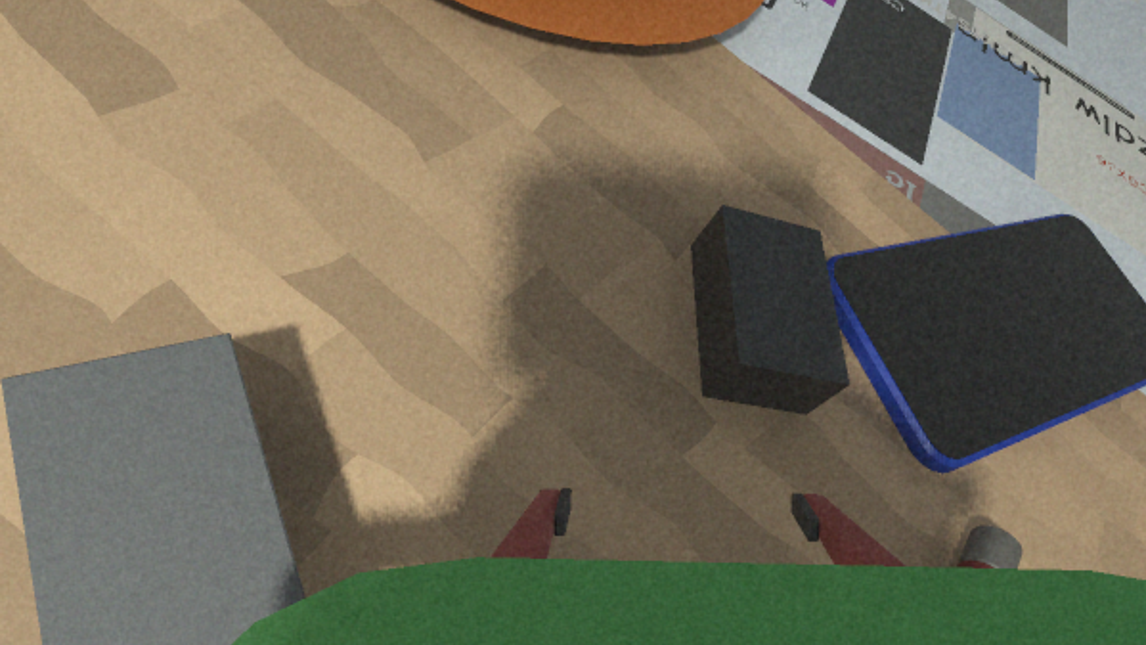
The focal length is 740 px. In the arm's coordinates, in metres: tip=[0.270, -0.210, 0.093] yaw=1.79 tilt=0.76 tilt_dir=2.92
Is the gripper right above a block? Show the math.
Block: at (766, 314)
Spot straight below the gripper: (609, 548)
Error right in the picture ≈ 0.035 m
Error up in the picture ≈ 0.062 m
Picture right, in the arm's axes = (cos(yaw), sin(yaw)) = (cos(1.79), sin(1.79)) = (-0.217, 0.976)
Picture up, in the arm's axes = (-sin(yaw), cos(yaw)) = (-0.976, -0.217)
Move = error right * picture right + error up * picture up = 0.035 * (-0.217, 0.976) + 0.062 * (-0.976, -0.217) = (-0.068, 0.021) m
Goal = tip + move = (0.270, -0.210) + (-0.068, 0.021) = (0.202, -0.189) m
Distance to move = sqrt((-0.068)^2 + 0.021^2) = 0.071 m
Lined up (within 0.02 m)? 0.071 >= 0.02, so no
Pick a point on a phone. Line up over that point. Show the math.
Phone: at (995, 333)
Spot straight below the gripper: (609, 548)
Error right in the picture ≈ 0.135 m
Error up in the picture ≈ 0.088 m
Picture right, in the arm's axes = (cos(yaw), sin(yaw)) = (cos(1.79), sin(1.79)) = (-0.217, 0.976)
Picture up, in the arm's axes = (-sin(yaw), cos(yaw)) = (-0.976, -0.217)
Move = error right * picture right + error up * picture up = 0.135 * (-0.217, 0.976) + 0.088 * (-0.976, -0.217) = (-0.115, 0.113) m
Goal = tip + move = (0.270, -0.210) + (-0.115, 0.113) = (0.155, -0.097) m
Distance to move = sqrt((-0.115)^2 + 0.113^2) = 0.161 m
Lined up before the move (within 0.02 m)? 0.161 >= 0.02, so no
